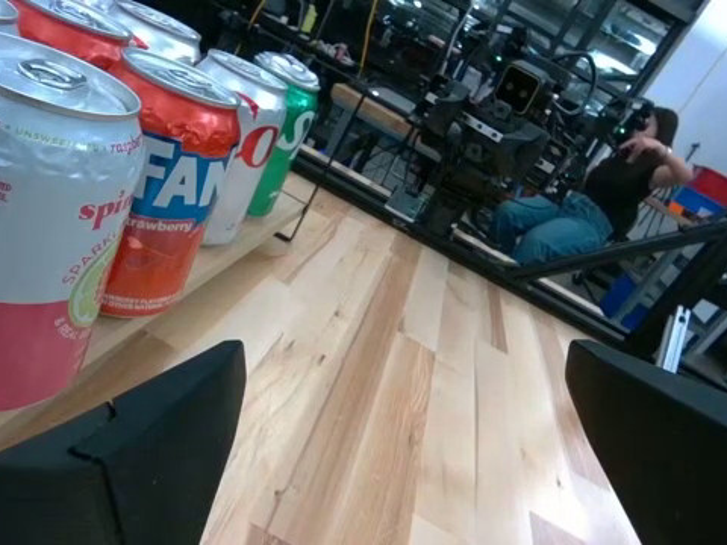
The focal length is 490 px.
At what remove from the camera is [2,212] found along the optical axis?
0.15m

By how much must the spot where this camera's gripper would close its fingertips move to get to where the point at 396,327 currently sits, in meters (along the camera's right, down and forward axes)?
(0.024, 0.038, 0.410)

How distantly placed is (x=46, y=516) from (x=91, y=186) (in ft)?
0.44

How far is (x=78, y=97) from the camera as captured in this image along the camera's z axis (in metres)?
0.16

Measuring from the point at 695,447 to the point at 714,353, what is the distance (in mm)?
4472

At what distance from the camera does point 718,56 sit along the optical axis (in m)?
3.74

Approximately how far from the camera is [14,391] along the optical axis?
19.0 cm

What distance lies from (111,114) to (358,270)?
1.477 ft

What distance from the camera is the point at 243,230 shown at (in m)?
0.43

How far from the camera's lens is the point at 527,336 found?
674 millimetres

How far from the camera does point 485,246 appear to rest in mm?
818

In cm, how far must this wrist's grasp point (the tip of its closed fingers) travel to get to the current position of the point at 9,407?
17.8

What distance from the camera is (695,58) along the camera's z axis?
3.81 metres

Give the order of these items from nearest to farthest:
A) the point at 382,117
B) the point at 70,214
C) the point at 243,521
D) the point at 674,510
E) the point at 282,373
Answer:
the point at 674,510 → the point at 70,214 → the point at 243,521 → the point at 282,373 → the point at 382,117

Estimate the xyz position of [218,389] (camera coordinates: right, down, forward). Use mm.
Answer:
(-27, 22, 90)

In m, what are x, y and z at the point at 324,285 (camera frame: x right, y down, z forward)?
(-0.041, 0.014, 0.525)

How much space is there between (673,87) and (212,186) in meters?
4.67

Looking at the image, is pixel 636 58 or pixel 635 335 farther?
pixel 636 58

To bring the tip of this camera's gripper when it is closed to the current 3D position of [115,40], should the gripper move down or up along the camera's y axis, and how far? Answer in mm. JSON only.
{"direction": "up", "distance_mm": 135}

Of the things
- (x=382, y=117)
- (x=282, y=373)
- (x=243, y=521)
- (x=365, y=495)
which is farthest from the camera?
(x=382, y=117)

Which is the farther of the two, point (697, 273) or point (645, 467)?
point (697, 273)

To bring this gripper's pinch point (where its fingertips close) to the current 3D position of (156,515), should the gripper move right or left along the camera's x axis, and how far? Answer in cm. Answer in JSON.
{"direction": "left", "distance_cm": 4.0}

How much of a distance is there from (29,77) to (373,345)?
1.195ft

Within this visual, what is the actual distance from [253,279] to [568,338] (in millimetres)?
510

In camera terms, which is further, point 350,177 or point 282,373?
point 350,177

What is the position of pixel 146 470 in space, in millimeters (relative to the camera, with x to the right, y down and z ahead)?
(-30, 27, 67)

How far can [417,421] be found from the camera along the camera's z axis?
40.5cm
